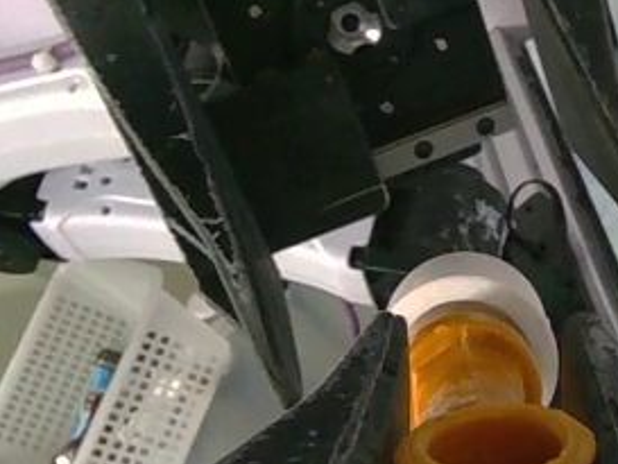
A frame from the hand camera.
(1) Which one is farther, camera-wise: point (1, 394) or point (469, 358)? Answer in a sentence.
Solution: Point (1, 394) is deeper.
(2) What's the as-the-crow-flies distance from point (564, 89) to point (356, 102)? Give it in centimetres. Tell me briefly.
Solution: Roughly 7.2 cm in a straight line.
(3) Relative to the camera, is point (213, 365) nearer than point (356, 102)? Write 1 for yes and 0 for no.
Solution: 0
(4) As seen in the photo, which lies farther from the camera: point (564, 89) or point (184, 456)? Tell me briefly.
Solution: Looks like point (184, 456).
(5) Depth to point (53, 48), please. Give it in centimetres. Tell me briefly.
Solution: 48.6 cm or so.
